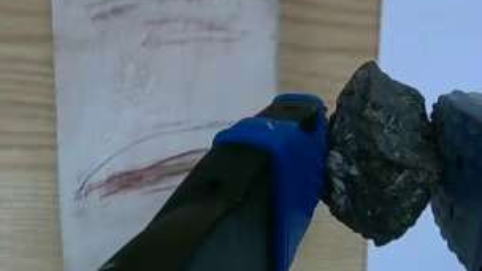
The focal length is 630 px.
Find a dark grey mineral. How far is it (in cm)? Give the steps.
Position in the image: (382, 170)
Edge pixels: (338, 219), (419, 94)
Size in pixels = √((419 - 338)² + (219 - 94)²) = 149 px
Physical size ≈ 3.2 cm
Distance = focal length × physical size / size in pixels = 630 × 3.2 / 149 = 13.5 cm
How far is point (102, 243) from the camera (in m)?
0.18
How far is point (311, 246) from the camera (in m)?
0.20
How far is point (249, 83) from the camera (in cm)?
18.1
